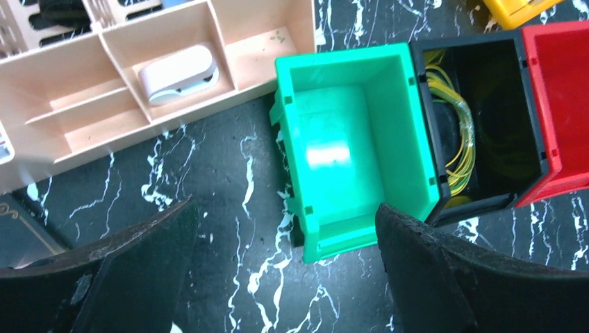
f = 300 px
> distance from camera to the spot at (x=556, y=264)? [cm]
37.3 cm
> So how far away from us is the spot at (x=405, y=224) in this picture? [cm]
11.1 cm
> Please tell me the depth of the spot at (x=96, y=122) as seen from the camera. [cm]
27.5 cm
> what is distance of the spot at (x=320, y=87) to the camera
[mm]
317 mm
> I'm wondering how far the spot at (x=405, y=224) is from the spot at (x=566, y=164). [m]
0.390 m
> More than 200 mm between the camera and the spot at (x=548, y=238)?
yes
